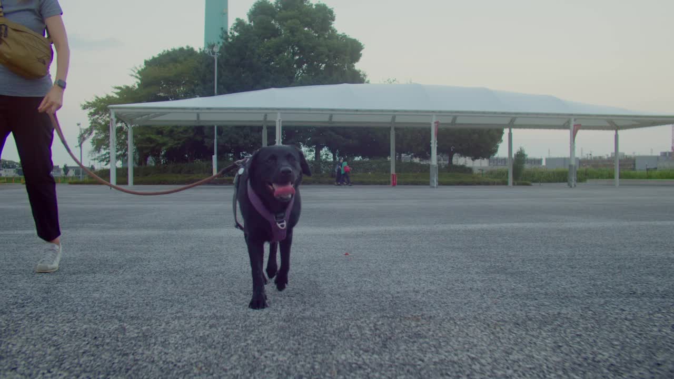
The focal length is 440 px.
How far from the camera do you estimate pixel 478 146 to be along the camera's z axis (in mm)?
39094

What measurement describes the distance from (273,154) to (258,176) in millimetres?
147

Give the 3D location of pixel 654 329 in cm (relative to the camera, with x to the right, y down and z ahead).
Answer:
(144, 63, 200)

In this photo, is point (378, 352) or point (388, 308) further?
point (388, 308)

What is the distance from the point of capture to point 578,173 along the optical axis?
36.6m

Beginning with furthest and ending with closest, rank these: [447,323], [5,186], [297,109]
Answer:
1. [5,186]
2. [297,109]
3. [447,323]

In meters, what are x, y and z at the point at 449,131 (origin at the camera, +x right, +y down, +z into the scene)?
(9.63, -4.94, 37.72)

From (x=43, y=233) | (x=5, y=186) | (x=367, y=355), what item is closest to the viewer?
(x=367, y=355)

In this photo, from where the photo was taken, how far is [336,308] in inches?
90.9

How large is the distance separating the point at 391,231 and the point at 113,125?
701 inches

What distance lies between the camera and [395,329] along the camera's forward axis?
198 centimetres

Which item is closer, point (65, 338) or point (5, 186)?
point (65, 338)

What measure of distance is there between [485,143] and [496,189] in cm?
1996

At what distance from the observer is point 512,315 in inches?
87.0

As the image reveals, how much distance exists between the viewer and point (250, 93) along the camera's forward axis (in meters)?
22.9

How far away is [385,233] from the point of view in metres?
5.46

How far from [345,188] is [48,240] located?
1771cm

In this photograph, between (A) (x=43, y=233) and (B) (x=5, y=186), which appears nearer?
(A) (x=43, y=233)

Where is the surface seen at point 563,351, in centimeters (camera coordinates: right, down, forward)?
(90, 64, 175)

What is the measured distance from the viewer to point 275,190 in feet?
7.48

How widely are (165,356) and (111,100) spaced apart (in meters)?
45.3

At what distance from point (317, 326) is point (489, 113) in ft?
69.4

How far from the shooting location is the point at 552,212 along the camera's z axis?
8.18 m
